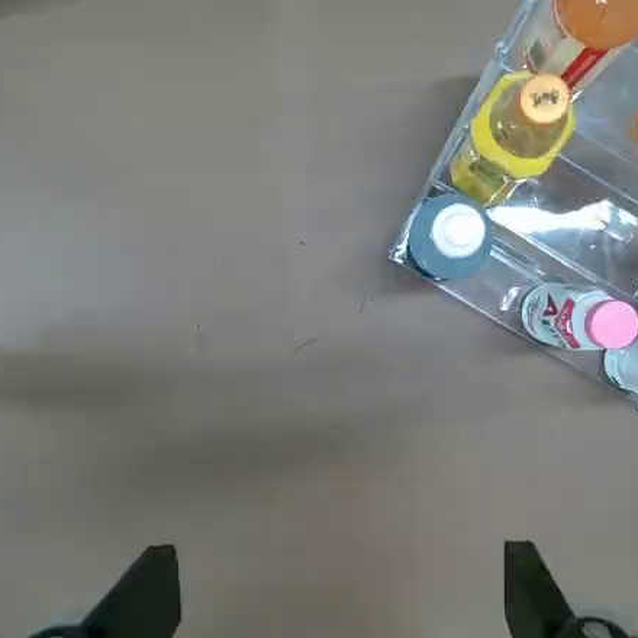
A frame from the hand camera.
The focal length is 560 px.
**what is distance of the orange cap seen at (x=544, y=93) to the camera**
Around 322mm.

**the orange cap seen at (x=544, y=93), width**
28mm, roughly.

